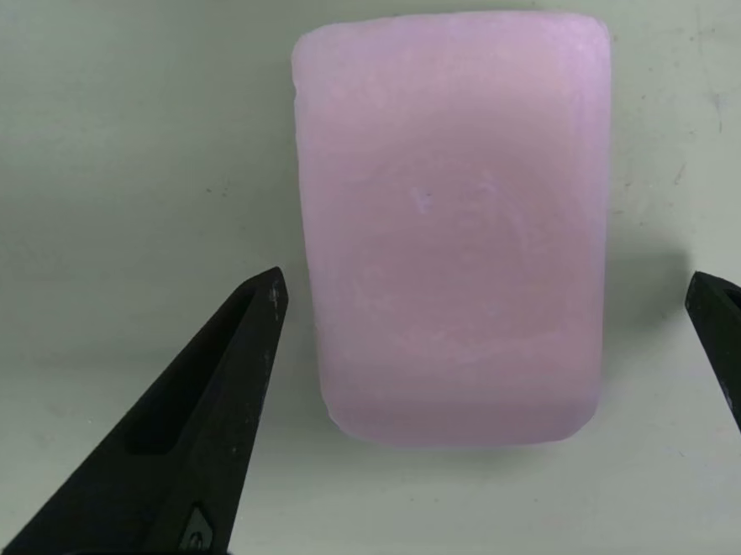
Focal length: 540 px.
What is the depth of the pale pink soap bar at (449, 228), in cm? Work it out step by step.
True size ≈ 5.8 cm
Opposite edges: (304, 228), (604, 228)
Size in pixels = 604 - 304 = 300 px
Depth = focal length * true size / size in pixels = 540 * 5.8 / 300 = 10.4 cm
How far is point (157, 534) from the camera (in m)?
0.065
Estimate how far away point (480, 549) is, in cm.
15.3
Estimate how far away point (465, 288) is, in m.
0.106
